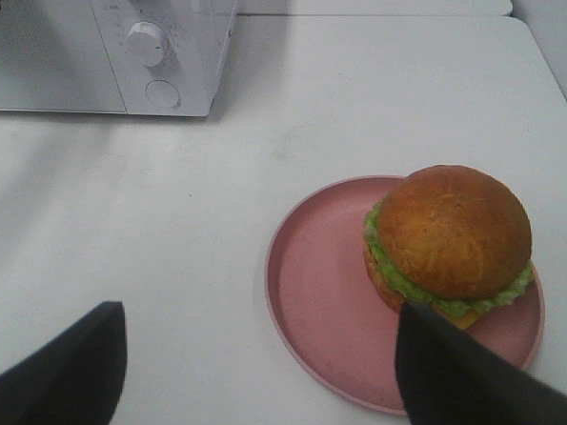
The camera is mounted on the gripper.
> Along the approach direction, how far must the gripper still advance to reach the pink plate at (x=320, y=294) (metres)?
About 0.236m.
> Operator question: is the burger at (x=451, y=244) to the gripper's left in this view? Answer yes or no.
no
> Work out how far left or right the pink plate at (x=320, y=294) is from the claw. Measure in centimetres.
Something like 5.2cm right.
